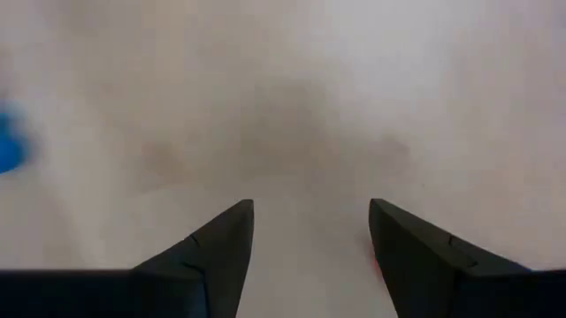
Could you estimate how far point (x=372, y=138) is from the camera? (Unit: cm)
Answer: 15.1 cm
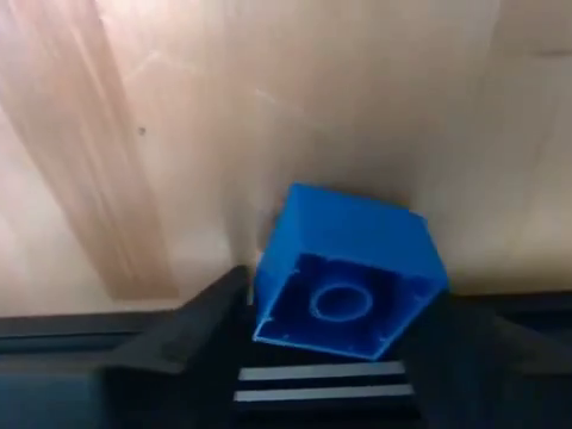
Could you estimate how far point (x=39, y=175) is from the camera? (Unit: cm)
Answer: 8.7 cm
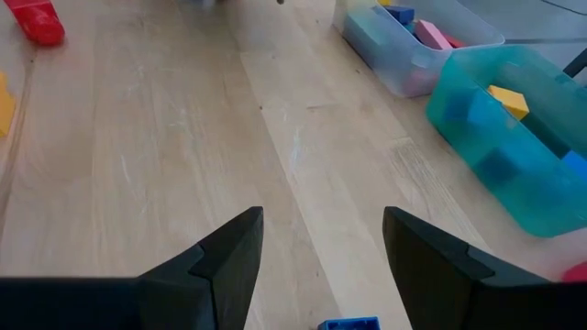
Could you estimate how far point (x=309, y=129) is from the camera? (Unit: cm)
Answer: 28.2 cm
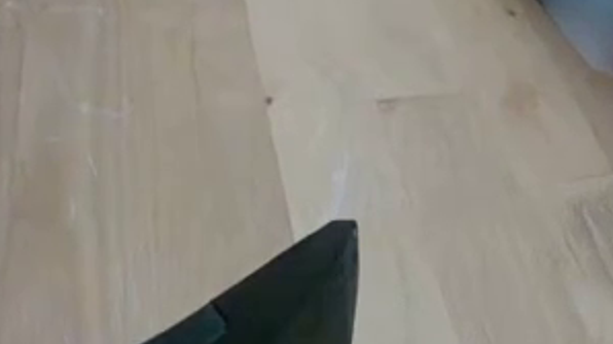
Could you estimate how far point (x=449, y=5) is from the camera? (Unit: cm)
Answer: 33.2 cm
